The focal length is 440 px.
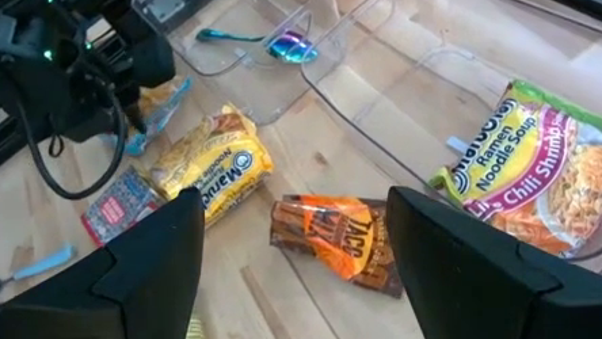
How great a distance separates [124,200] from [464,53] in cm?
38.2

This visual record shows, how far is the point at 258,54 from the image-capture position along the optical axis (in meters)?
0.56

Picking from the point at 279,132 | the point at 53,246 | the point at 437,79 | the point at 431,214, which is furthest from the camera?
the point at 53,246

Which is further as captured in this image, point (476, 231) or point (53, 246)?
point (53, 246)

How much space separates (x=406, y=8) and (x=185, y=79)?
0.30 metres

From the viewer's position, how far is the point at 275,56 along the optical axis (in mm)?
543

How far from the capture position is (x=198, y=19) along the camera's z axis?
65.5 centimetres

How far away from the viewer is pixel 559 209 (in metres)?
0.31

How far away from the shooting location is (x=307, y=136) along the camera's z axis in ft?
1.54

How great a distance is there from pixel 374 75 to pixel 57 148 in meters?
0.47

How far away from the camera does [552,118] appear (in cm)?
34.0

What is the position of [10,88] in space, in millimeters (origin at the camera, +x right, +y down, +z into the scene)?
(-232, -64, 327)

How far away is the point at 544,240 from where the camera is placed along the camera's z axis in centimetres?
30.1

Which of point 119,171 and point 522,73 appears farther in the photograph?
point 119,171

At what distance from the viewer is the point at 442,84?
44.1cm

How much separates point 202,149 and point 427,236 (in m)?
0.38

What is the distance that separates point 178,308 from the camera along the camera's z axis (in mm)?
87

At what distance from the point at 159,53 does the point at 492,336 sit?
1.440ft

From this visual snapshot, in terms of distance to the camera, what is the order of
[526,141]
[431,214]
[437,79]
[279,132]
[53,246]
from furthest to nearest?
1. [53,246]
2. [279,132]
3. [437,79]
4. [526,141]
5. [431,214]

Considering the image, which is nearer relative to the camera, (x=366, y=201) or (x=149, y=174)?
(x=366, y=201)

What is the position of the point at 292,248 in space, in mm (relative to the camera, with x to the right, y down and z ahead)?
(-9, 69, 394)

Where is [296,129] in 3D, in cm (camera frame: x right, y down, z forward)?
(-0.6, -4.4, 47.9)
